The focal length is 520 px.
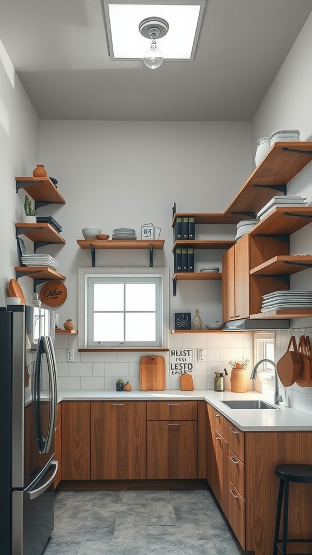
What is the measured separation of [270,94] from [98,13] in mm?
1610

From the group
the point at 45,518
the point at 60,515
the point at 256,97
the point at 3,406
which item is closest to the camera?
the point at 3,406

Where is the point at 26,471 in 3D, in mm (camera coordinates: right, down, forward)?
(-650, 974, 2627)

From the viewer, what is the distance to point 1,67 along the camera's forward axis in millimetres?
3656

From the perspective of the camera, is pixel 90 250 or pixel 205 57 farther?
pixel 90 250

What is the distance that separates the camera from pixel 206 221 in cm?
480

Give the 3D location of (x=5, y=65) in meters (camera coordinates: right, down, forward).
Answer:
(-1.08, -1.53, 3.76)

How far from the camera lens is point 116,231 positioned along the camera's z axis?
15.2ft

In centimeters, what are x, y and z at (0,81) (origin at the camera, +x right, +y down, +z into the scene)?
(-108, -136, 361)

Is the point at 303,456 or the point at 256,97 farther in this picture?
the point at 256,97

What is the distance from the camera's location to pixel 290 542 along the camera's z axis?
279 centimetres

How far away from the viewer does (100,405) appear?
4.27m

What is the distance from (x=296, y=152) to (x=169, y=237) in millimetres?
2055

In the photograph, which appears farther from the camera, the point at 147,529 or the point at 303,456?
the point at 147,529

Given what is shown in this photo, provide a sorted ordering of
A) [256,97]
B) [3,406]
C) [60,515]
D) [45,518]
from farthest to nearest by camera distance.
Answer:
[256,97], [60,515], [45,518], [3,406]

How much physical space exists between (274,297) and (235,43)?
188cm

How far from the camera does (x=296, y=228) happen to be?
3412 millimetres

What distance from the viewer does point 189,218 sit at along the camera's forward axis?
15.0 feet

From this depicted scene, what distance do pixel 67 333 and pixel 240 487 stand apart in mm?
2140

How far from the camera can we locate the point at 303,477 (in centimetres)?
264

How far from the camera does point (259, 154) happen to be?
11.1 feet

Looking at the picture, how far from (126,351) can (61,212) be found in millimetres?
1443

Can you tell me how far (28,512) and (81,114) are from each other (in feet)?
11.4
